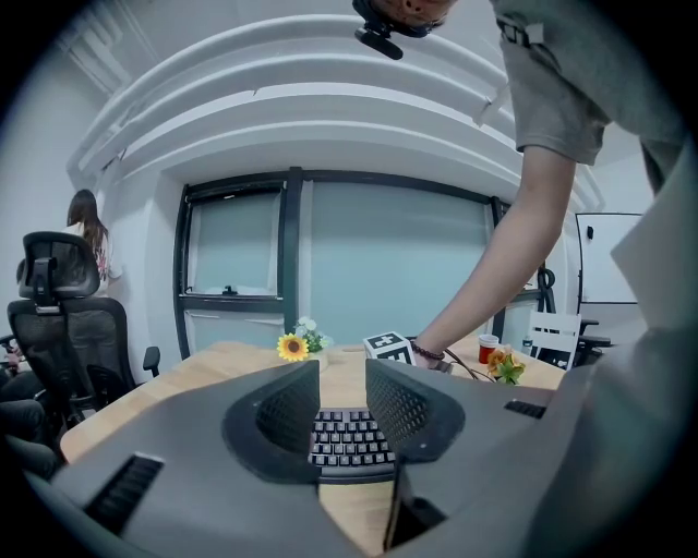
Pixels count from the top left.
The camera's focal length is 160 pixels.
As the crow flies, the surface at (320, 281) to the surface at (235, 148) is 93 cm.
Measured point to point, the surface at (324, 264) and the surface at (325, 296) are 21 cm apart.
The photo places the surface at (371, 330) at a depth of 107 cm.
Relative to the camera, the surface at (325, 296) sits at a depth of 104 cm.
From the viewpoint of this photo, the surface at (327, 315) is 105 cm away.
A string stretched from the surface at (371, 330) to the surface at (454, 274) would measure 75 cm.
The camera is separated from the surface at (235, 148) by 65 cm.
